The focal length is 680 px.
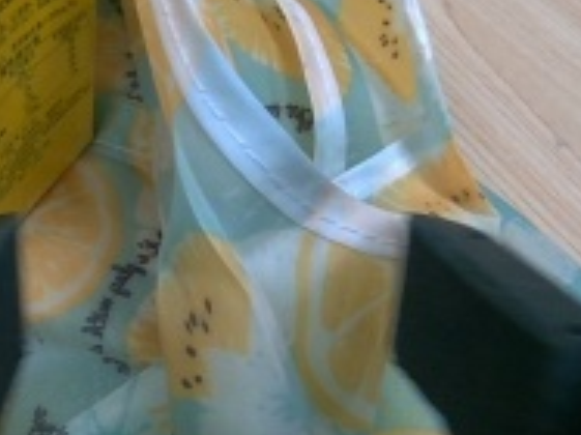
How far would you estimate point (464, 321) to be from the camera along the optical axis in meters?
0.086

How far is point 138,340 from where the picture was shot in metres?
0.157

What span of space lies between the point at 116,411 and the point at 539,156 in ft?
0.479

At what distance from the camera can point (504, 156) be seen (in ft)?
0.707

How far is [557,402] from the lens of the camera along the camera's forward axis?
2.91 inches

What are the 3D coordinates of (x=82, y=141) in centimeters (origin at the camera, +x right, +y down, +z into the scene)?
(-5.4, -2.0, 17.0)

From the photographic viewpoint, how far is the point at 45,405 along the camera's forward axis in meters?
0.145

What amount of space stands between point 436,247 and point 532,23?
0.566ft

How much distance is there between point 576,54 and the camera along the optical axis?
0.239m

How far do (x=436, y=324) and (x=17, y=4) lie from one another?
3.24 inches

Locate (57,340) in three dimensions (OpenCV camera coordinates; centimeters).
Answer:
(-5.5, 2.9, 15.4)

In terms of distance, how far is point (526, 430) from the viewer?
77mm

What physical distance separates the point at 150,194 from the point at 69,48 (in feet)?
0.174

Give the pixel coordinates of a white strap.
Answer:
(243, 138)

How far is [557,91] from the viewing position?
0.231m
